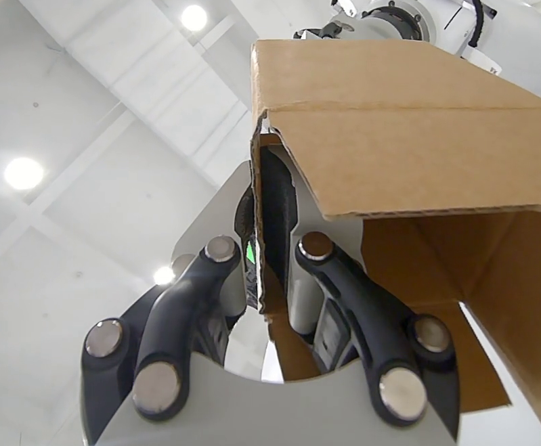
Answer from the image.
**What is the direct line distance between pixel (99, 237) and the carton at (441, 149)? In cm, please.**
Roughly 388 cm

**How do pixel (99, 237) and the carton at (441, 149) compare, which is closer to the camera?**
The carton at (441, 149)

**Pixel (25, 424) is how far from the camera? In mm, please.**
Roughly 3600 mm

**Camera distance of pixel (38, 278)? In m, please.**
Roughly 3.36 m

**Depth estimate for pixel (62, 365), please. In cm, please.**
Roughly 363 cm

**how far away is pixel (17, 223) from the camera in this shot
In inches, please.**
Roughly 125 in

